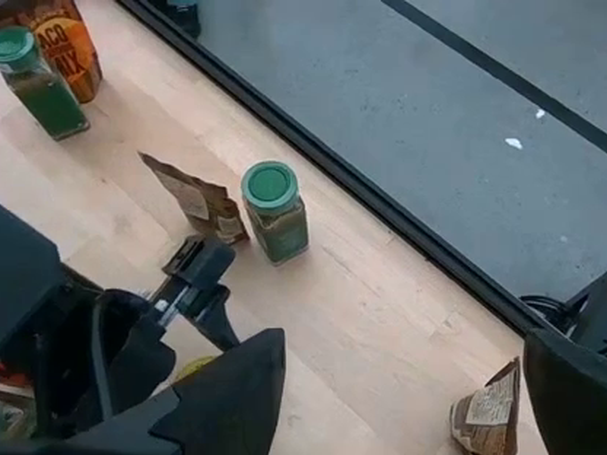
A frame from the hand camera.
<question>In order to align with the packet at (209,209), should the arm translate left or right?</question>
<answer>To line up with the packet at (209,209), the gripper must shift left.</answer>
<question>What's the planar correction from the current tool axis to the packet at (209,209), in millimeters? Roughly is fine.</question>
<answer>The sideways and vertical offset from the gripper's axis to the packet at (209,209) is 141 millimetres left and 44 millimetres down.</answer>
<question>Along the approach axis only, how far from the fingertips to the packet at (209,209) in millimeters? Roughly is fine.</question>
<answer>The approach depth from the fingertips to the packet at (209,209) is about 303 millimetres.</answer>
